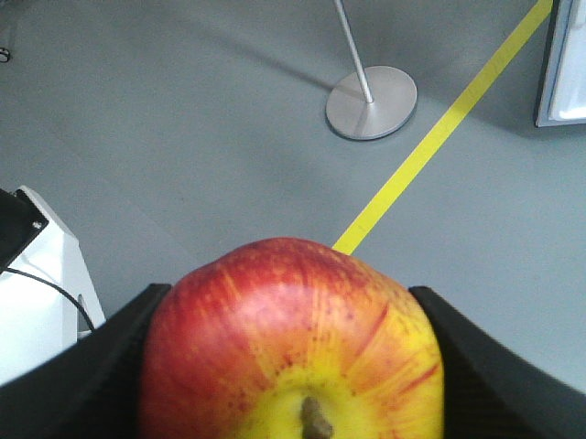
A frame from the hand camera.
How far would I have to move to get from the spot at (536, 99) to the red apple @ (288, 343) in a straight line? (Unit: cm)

123.4

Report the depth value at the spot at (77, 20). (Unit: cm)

236.0

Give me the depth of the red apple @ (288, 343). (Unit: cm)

8.9

